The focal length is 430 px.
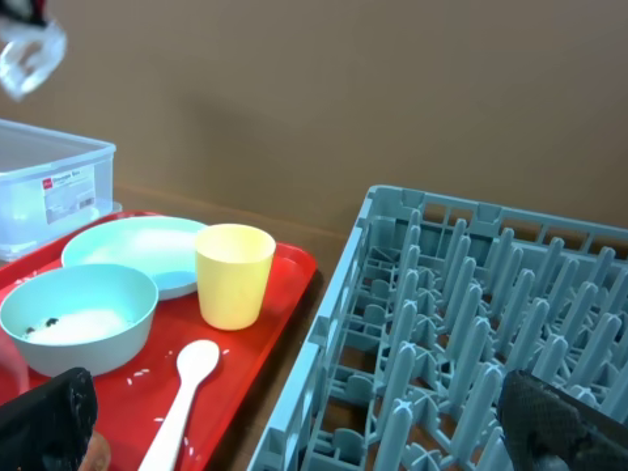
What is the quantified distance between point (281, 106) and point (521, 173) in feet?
1.096

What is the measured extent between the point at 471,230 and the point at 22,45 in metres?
0.528

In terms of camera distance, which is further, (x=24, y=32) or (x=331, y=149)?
(x=331, y=149)

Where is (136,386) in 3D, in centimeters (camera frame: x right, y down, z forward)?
(-13.8, 11.8, 32.5)

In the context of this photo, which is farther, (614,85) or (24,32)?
(614,85)

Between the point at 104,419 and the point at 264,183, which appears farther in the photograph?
the point at 264,183

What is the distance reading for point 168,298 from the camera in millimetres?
422

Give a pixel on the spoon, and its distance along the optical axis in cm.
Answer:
(182, 394), 31.8 cm

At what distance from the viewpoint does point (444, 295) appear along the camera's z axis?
0.498 metres

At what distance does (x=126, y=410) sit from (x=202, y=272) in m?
0.123

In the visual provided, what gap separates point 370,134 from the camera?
23.14 inches

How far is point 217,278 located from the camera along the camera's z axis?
0.365m

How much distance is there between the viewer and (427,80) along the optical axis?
1.781 ft

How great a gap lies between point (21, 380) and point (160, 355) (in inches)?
4.03

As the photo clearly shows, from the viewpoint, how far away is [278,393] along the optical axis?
0.344 meters

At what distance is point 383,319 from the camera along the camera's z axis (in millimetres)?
437

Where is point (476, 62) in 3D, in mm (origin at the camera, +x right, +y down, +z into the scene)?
(198, -211, 520)

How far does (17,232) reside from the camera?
17.95 inches
